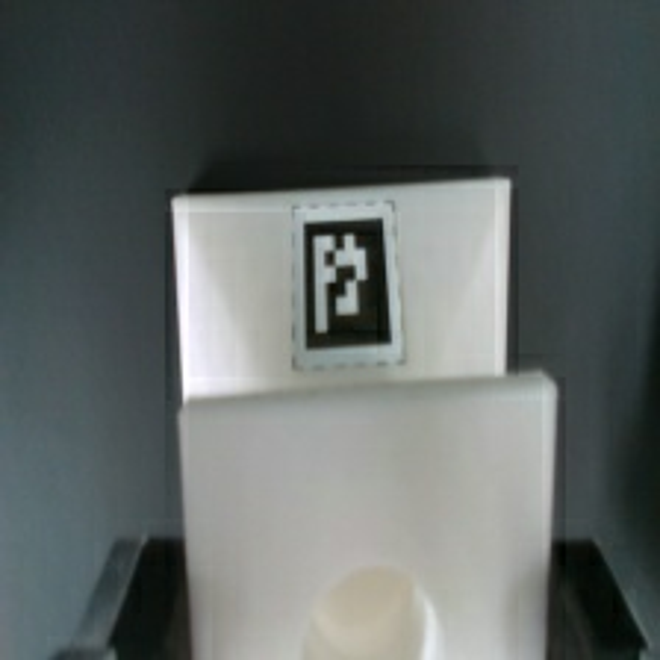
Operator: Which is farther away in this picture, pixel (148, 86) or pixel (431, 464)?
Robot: pixel (148, 86)
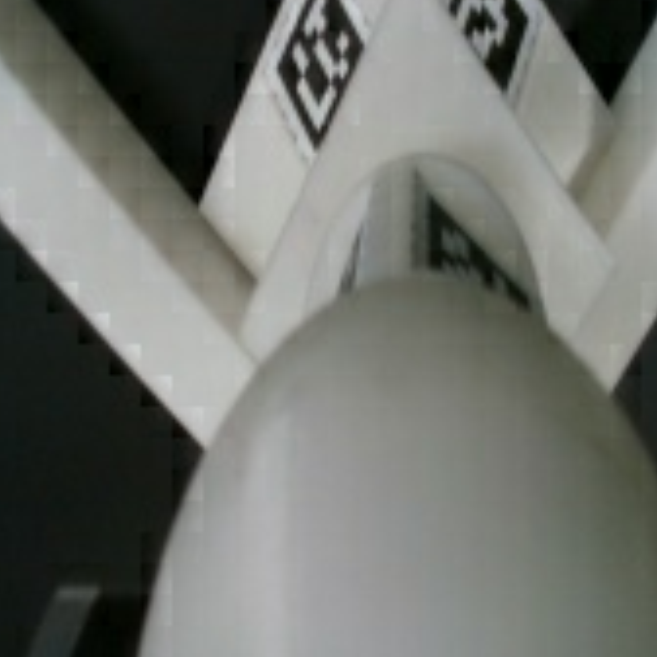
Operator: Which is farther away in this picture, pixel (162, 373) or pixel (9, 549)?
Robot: pixel (9, 549)
